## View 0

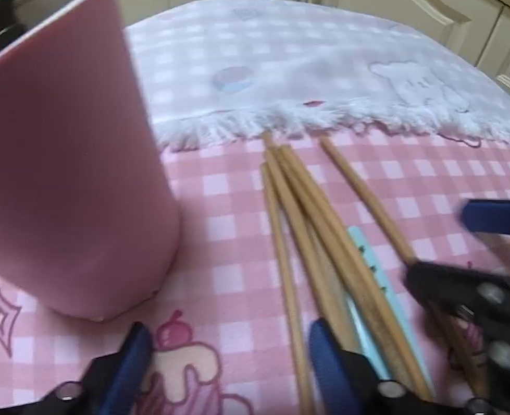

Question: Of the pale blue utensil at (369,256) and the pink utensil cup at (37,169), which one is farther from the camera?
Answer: The pale blue utensil

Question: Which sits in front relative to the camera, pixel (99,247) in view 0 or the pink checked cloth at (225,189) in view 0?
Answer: Pixel (99,247) in view 0

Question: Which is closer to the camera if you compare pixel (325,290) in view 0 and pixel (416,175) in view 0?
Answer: Pixel (325,290) in view 0

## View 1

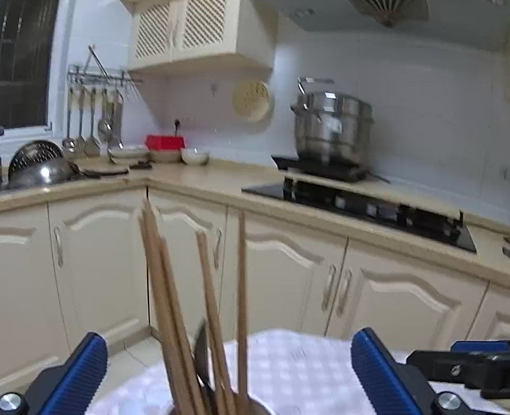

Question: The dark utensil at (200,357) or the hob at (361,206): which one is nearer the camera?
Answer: The dark utensil

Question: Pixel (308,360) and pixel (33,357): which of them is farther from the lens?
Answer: Pixel (33,357)

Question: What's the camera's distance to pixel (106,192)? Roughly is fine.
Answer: 1.09m

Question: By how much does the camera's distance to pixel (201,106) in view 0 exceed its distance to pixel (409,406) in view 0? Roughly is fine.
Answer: 0.12m

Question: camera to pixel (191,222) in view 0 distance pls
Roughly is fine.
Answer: 0.14m

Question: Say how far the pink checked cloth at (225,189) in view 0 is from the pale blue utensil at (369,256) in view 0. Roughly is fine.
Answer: 0.07m

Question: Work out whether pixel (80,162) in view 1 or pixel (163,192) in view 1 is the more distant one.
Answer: Pixel (80,162) in view 1

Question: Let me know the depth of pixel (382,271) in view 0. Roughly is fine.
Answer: 0.13m

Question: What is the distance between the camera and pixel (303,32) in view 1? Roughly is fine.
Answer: 1.38m

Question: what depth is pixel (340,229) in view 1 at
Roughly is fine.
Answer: 0.84m

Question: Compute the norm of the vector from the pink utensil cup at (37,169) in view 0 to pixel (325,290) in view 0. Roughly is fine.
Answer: 0.11m

